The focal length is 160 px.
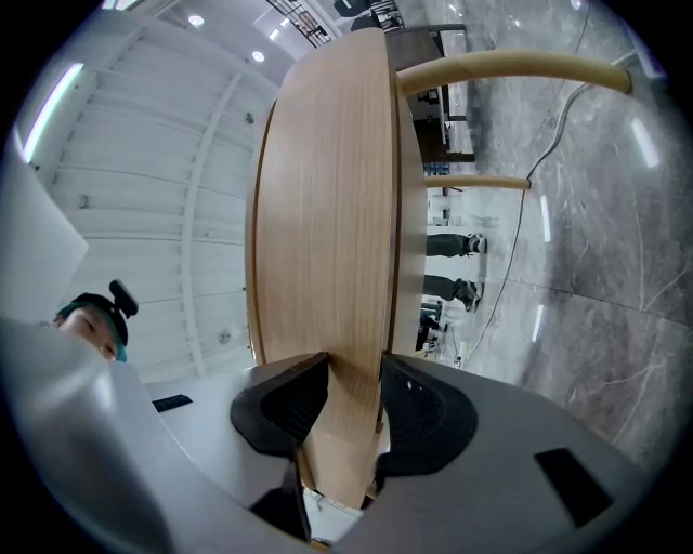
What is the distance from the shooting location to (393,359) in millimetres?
85

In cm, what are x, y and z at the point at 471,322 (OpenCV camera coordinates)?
(85.2, 33.6, 102.1)

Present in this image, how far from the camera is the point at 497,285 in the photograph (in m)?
0.654

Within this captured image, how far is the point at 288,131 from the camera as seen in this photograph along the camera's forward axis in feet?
0.307

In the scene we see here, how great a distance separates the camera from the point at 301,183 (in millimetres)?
94

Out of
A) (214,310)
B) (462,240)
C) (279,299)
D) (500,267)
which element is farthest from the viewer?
(214,310)

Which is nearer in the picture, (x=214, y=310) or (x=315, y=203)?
(x=315, y=203)

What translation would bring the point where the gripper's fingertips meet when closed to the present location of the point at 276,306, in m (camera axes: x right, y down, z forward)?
(-0.049, -0.032, 0.004)

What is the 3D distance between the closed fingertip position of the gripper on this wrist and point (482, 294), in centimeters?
112.3

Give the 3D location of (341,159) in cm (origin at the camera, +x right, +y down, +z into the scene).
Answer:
(-0.8, -6.9, 8.3)

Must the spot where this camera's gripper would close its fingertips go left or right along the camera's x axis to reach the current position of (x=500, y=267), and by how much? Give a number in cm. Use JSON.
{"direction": "right", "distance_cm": 70.7}

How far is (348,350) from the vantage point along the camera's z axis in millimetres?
97

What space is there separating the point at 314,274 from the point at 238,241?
2.753 m

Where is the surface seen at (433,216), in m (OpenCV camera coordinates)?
(2.275, -1.740, 4.292)

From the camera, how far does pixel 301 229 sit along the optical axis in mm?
97

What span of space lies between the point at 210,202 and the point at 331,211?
2691 millimetres

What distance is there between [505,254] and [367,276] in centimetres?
83.5

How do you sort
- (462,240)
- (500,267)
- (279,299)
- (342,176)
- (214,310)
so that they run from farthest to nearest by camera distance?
1. (214,310)
2. (462,240)
3. (500,267)
4. (279,299)
5. (342,176)

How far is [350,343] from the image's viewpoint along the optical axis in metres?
0.096

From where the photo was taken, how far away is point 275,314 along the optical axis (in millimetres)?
111

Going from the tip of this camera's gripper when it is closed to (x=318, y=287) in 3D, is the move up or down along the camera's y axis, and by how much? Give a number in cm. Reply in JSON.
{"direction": "up", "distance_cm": 4.7}

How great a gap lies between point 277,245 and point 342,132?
0.084 m

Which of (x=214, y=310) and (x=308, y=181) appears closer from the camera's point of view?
(x=308, y=181)

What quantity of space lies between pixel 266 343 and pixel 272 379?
2.77 inches

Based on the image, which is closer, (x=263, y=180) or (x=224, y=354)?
(x=263, y=180)

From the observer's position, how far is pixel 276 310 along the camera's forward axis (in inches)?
4.34

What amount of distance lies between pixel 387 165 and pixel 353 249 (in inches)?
1.96
